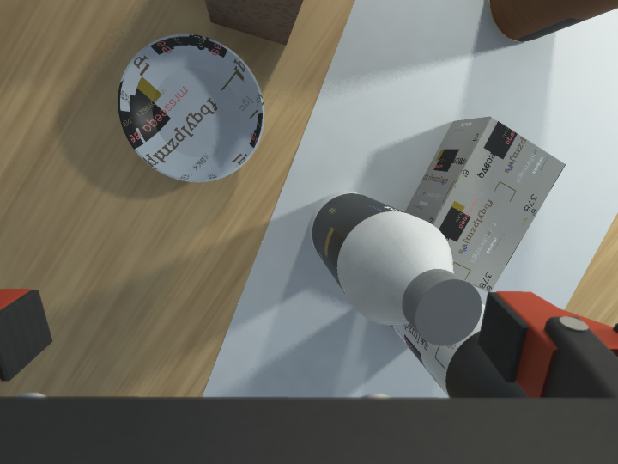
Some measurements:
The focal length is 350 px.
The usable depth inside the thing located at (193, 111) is 1.8 cm.
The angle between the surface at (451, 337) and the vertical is 90 deg.
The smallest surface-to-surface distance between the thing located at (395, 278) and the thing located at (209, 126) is 6.7 cm.
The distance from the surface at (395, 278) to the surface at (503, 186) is 15.5 cm.
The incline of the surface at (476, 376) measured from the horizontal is 61 deg.
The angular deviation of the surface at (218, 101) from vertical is 90 deg.
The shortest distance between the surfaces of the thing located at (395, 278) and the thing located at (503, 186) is 1.1 cm.
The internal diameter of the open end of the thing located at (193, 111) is 9.3 cm.
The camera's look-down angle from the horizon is 74 deg.
